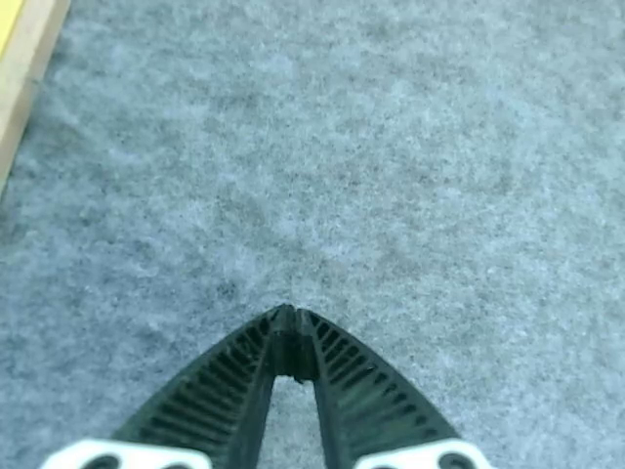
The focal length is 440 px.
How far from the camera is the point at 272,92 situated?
16.1 centimetres

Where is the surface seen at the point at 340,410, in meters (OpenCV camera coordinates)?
(0.003, 0.035, 0.087)

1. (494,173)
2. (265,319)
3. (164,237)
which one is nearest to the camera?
(265,319)

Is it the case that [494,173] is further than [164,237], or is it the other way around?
[494,173]

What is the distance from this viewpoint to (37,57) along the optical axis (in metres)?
0.148

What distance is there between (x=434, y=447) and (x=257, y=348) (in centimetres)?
4.9

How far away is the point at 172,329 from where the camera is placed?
13.8 cm

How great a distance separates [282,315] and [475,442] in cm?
7.8

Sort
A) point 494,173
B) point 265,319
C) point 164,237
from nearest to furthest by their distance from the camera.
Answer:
1. point 265,319
2. point 164,237
3. point 494,173

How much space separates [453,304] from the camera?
0.152 metres

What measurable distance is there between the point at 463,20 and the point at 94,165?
15.1 centimetres

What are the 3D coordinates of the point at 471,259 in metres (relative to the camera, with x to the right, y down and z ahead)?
(0.052, 0.009, 0.157)

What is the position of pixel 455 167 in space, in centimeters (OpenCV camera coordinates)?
(4.8, -2.5, 16.4)

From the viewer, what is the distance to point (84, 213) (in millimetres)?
143

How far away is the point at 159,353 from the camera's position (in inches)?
5.36

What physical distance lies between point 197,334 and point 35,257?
5.6cm

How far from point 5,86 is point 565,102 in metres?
0.203

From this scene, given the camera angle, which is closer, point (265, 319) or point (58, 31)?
point (265, 319)

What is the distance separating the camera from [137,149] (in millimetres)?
150

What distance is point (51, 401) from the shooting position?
12.9 centimetres

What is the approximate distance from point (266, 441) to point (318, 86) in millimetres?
123

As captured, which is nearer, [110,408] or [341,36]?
[110,408]

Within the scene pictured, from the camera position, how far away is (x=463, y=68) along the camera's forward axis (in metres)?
0.174
